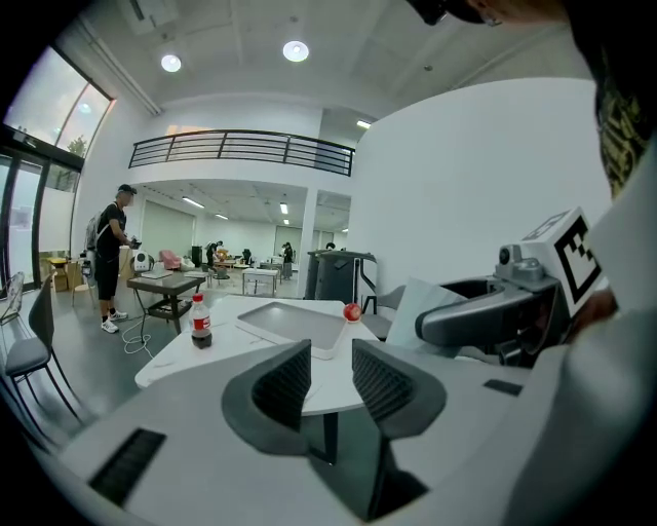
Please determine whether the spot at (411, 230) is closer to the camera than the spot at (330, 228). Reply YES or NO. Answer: YES
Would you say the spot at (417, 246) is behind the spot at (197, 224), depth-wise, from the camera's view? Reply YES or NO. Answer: NO
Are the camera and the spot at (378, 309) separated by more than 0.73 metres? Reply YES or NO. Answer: YES
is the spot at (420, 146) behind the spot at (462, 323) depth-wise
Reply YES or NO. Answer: YES
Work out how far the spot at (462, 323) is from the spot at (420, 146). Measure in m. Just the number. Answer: 2.10
